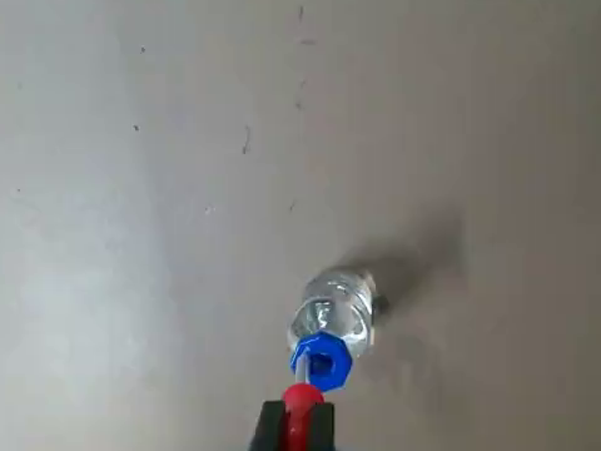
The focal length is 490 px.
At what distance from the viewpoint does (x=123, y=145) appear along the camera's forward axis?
0.380m

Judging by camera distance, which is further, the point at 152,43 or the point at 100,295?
the point at 100,295

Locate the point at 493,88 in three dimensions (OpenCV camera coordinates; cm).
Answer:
(13.2, -9.3, 32.9)

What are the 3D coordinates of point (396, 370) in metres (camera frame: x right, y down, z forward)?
(0.078, 0.118, 0.384)

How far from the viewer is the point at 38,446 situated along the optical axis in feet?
1.494

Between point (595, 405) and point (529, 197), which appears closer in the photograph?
point (529, 197)

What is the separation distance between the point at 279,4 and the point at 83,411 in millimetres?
381

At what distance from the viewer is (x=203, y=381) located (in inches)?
16.26

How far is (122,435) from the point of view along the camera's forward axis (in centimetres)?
43.8

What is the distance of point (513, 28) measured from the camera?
1.048 ft

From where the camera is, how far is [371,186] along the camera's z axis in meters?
0.356

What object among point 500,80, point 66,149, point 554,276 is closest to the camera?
point 500,80

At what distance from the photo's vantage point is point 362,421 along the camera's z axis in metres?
0.398

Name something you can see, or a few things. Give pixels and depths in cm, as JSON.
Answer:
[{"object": "red rubber bulb", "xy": [296, 402], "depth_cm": 15.5}]

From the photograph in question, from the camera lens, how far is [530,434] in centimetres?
37.7

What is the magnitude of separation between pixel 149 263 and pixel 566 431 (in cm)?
36.6

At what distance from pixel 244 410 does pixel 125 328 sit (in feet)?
0.403

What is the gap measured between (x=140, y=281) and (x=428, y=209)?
237 millimetres
